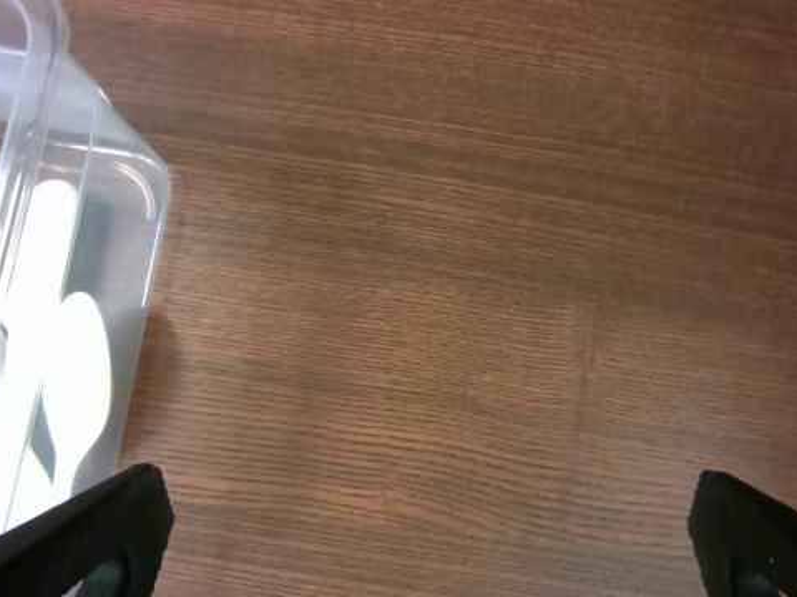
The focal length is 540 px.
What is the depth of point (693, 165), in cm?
24.4
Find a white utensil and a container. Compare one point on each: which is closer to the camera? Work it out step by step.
White utensil: pixel (77, 387), depth ≈ 19.9 cm
Container: pixel (14, 125), depth ≈ 13.2 cm
Comparison: 13.2 < 19.9
Answer: container
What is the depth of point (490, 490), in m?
0.220
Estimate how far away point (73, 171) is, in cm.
22.7
